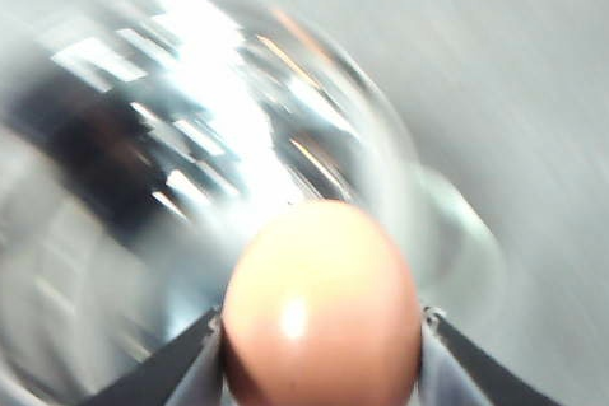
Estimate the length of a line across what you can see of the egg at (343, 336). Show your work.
Real span ≈ 3.9 cm
Opposite edges: (224, 341), (419, 334)
Apparent span = sqrt((419 - 224)^2 + (341 - 334)^2) = 195 px
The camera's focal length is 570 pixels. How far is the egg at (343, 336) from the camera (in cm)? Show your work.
Distance from the camera = focal length * real span / apparent span = 570 * 3.9 / 195 = 11.4 cm
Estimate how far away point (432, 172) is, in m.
0.414
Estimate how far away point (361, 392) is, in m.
0.105
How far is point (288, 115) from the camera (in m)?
0.306
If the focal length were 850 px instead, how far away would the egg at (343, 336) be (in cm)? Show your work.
Distance from the camera = focal length * real span / apparent span = 850 * 3.9 / 195 = 17.0 cm
